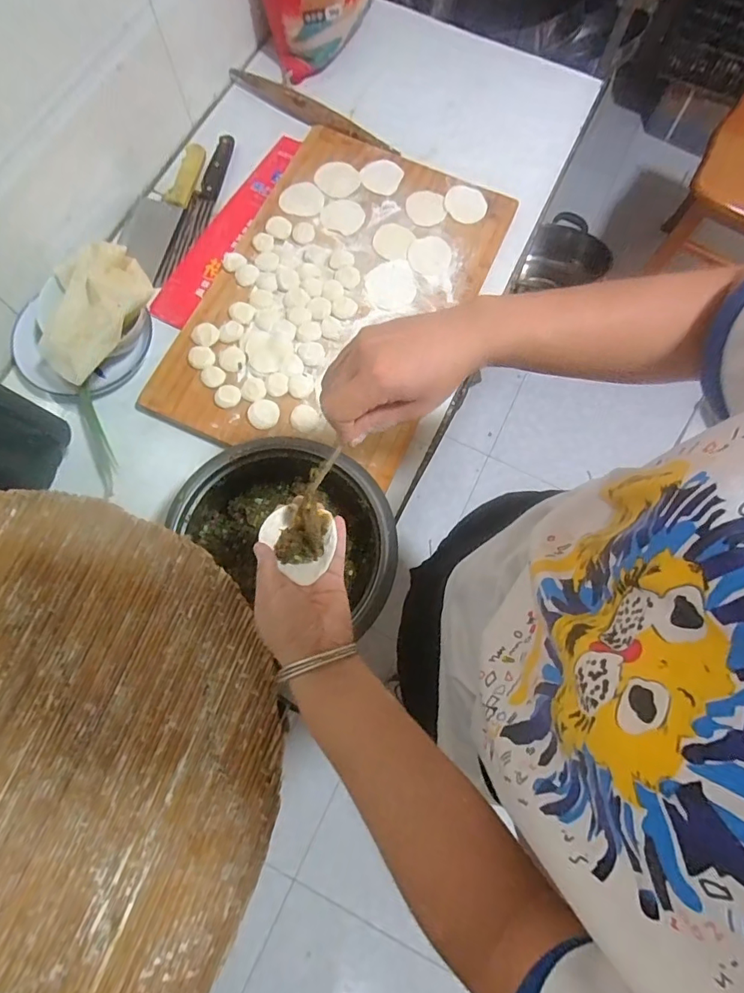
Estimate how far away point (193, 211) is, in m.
0.772
